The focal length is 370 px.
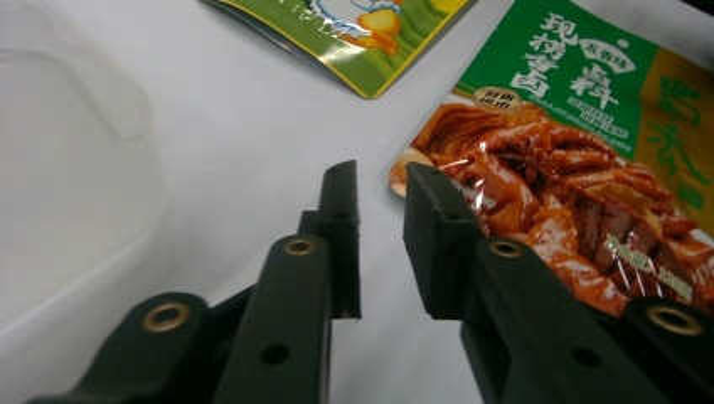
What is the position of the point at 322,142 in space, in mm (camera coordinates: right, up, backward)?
(-18, 30, -185)

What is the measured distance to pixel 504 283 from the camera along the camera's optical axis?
6.5 cm

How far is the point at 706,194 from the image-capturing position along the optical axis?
0.198 m

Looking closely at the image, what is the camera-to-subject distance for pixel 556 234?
16.6 cm

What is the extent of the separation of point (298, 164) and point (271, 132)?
2.4 centimetres

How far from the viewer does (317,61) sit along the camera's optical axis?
212mm

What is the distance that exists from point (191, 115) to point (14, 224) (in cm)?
10.1

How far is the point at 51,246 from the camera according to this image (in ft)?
0.360

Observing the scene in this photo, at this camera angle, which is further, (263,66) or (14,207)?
(263,66)

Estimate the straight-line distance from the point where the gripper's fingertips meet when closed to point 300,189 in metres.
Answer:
0.068

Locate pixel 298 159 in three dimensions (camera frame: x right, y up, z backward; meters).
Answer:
(-0.028, 0.021, -0.178)

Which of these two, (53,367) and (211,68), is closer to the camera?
(53,367)

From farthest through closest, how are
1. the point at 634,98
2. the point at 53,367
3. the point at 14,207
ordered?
1. the point at 634,98
2. the point at 53,367
3. the point at 14,207

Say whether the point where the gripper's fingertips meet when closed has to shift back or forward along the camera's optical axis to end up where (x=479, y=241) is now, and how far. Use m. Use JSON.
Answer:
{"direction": "back", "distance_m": 0.033}

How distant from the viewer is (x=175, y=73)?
0.641 feet

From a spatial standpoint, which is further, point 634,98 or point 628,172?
point 634,98

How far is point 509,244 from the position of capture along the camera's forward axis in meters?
0.077

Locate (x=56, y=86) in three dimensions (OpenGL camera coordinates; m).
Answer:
(-0.148, 0.057, -0.179)

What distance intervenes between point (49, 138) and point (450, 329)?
0.141 meters

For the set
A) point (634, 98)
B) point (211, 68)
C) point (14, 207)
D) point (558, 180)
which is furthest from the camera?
point (634, 98)

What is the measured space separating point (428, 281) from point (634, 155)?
0.179 meters

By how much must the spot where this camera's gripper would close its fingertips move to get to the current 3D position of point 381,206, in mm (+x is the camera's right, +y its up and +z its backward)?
(1, 0, -59)

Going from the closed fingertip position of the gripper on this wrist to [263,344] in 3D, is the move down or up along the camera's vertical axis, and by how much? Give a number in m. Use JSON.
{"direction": "down", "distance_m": 0.019}

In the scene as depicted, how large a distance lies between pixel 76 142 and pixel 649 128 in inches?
10.77

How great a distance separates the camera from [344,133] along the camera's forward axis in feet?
0.625

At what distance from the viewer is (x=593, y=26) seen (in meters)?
0.264

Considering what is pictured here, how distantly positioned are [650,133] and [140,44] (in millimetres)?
297
